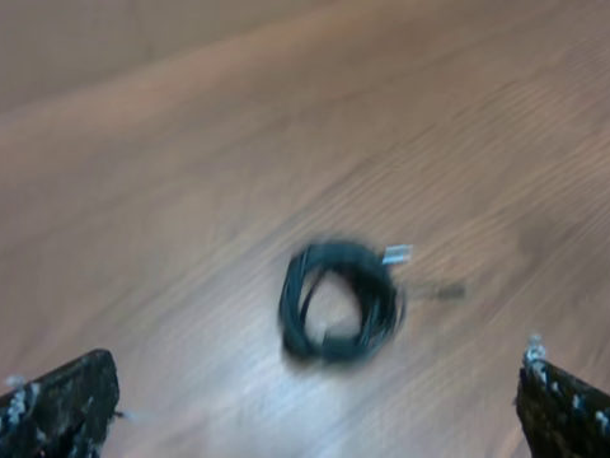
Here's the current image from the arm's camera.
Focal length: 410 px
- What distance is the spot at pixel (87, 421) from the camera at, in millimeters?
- 86mm
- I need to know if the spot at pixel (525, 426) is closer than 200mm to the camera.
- yes
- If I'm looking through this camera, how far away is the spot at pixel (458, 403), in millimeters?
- 335mm
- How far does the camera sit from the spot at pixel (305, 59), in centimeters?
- 53.4cm
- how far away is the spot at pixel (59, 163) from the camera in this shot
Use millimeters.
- 424mm
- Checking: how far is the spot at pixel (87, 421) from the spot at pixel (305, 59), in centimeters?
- 52.0cm
